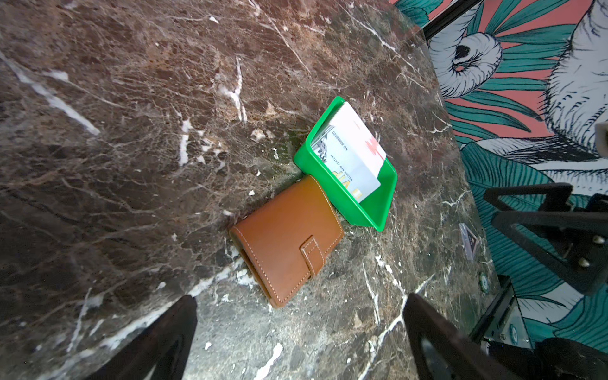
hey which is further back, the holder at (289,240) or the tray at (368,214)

the tray

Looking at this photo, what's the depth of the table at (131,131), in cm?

15.9 centimeters

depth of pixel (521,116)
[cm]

54.4 centimeters

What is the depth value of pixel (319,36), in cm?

32.5 centimeters

